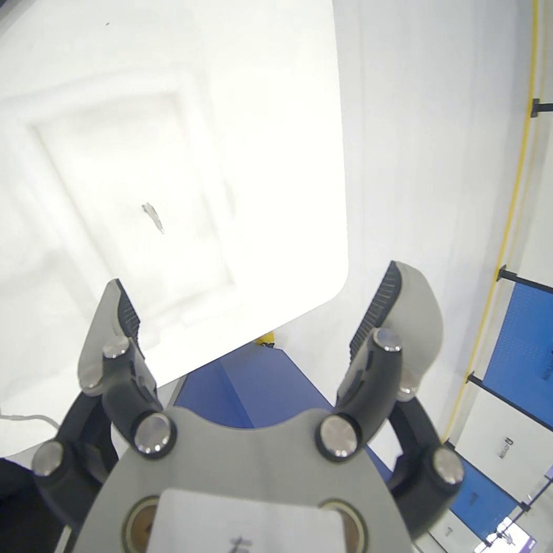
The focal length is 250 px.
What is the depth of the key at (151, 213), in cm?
27.4
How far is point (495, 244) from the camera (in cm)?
226.4
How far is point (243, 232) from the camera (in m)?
0.340
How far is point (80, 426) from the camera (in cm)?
7.3
